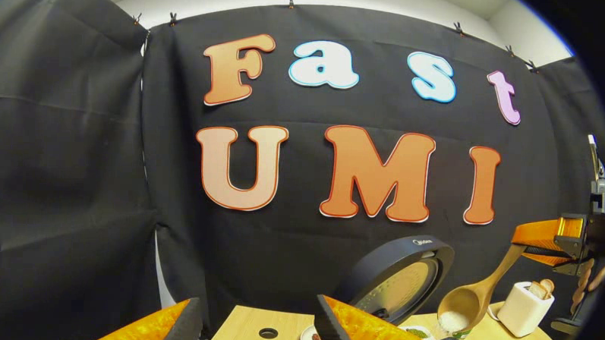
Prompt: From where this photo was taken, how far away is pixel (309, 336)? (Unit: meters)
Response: 0.565 m

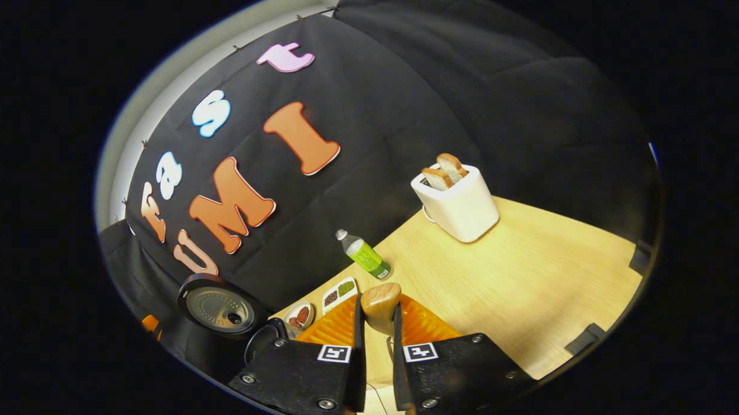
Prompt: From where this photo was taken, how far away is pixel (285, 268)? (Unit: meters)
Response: 0.707 m

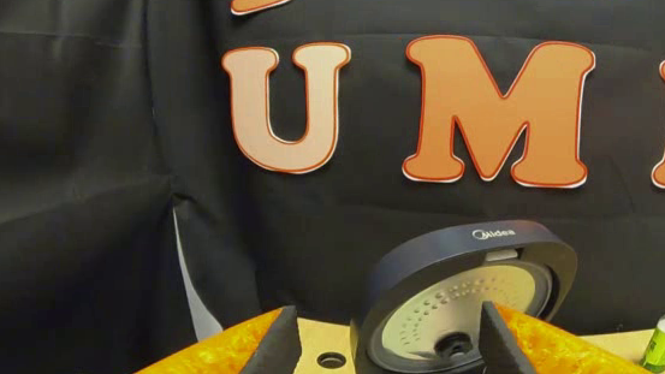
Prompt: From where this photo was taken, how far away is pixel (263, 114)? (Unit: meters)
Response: 0.869 m

